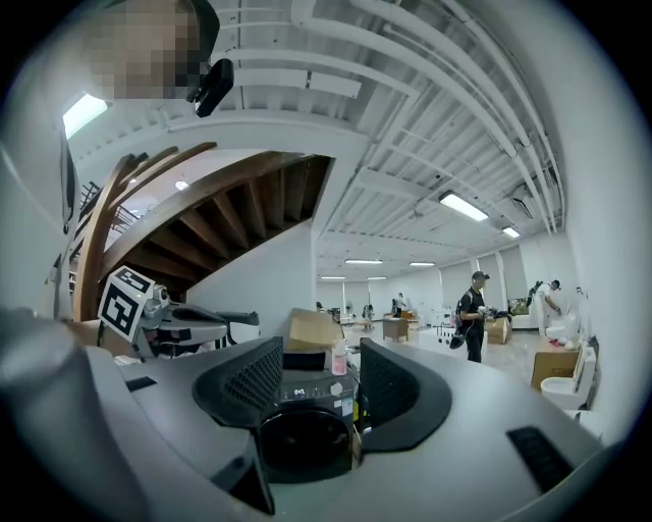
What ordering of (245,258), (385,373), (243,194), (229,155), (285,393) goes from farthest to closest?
(245,258) → (243,194) → (229,155) → (285,393) → (385,373)

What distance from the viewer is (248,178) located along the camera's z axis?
3.007ft

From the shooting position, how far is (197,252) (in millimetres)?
1335

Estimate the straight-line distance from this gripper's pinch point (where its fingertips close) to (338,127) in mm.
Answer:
1242

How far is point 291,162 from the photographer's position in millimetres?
1040

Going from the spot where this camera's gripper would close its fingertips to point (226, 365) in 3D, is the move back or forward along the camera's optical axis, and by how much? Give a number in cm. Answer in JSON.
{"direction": "back", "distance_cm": 5.5}

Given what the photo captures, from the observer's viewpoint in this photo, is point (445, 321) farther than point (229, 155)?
Yes

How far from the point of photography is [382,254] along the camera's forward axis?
454.3 centimetres

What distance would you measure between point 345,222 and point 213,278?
232.4 centimetres

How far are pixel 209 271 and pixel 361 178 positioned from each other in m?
2.166

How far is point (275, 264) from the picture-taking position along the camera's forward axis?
209.6 centimetres

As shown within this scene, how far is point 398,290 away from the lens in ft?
19.327

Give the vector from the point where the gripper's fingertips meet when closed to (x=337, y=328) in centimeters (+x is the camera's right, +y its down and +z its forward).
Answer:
(15.0, 69.9, 150.6)

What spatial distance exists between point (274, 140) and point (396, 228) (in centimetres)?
278.4

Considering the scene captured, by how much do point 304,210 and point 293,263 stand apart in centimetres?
80.6

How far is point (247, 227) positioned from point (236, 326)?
1.104 m

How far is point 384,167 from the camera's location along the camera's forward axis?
1485mm

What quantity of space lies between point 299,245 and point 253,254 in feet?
2.208

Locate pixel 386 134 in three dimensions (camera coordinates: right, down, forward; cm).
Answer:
(41.7, -85.6, 82.0)

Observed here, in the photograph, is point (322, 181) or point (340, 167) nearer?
point (340, 167)

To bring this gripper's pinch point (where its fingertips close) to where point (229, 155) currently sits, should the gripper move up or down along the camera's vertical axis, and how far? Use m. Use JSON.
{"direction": "up", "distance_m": 0.847}

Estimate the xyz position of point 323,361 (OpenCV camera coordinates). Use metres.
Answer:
(-0.009, 0.645, 0.882)

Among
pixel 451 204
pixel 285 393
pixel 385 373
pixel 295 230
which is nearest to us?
pixel 385 373

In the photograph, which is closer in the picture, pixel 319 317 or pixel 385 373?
pixel 385 373

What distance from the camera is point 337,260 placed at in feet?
16.353

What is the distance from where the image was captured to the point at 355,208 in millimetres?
2312

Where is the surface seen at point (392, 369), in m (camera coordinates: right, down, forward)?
(0.033, 0.052, 0.061)
